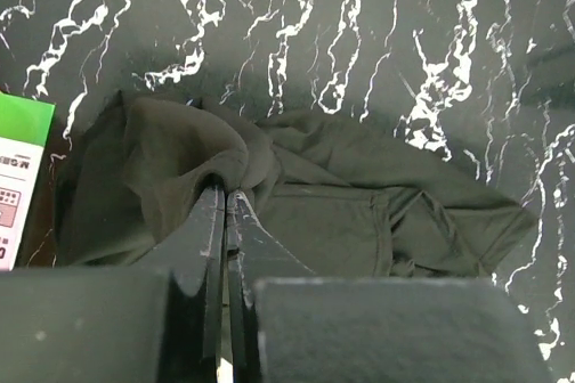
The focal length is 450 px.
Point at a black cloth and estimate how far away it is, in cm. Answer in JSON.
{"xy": [359, 203], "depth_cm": 42.8}
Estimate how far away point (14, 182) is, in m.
0.23
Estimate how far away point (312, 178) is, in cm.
43.0
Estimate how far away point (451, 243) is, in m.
0.45
